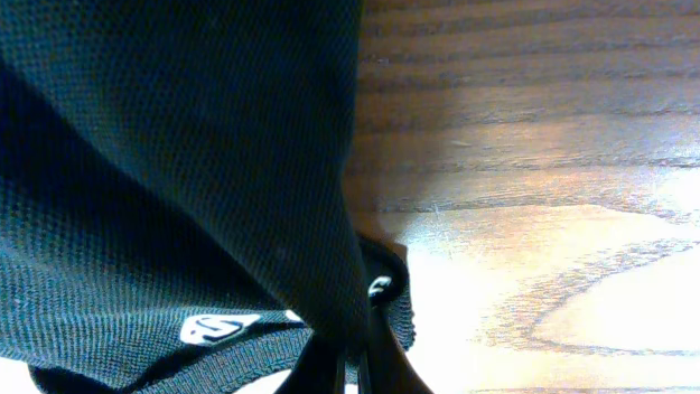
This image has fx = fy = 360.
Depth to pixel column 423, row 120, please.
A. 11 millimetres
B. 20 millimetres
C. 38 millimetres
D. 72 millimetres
D
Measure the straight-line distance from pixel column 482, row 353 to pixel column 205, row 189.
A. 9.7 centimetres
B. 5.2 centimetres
A
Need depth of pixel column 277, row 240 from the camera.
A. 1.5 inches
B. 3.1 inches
B
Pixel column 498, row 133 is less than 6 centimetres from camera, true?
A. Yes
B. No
B
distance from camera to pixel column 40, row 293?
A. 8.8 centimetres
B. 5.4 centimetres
A
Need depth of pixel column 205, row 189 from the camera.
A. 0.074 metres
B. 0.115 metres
A
